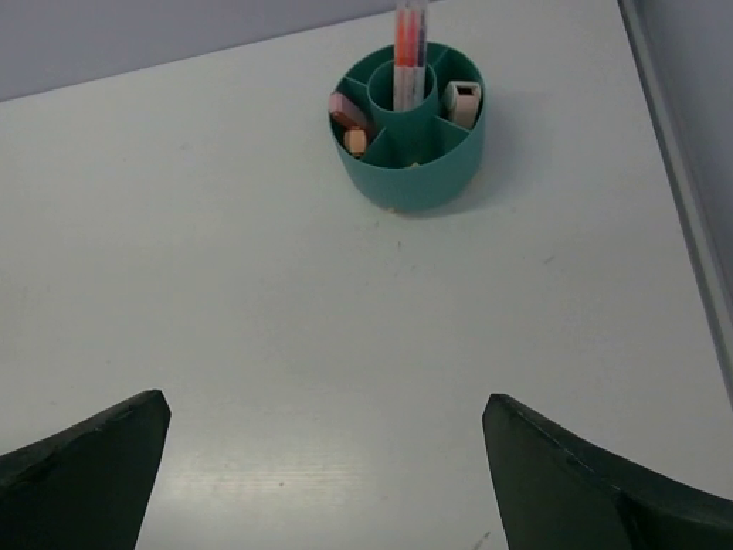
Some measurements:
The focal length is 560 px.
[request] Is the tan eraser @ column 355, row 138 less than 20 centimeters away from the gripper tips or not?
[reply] no
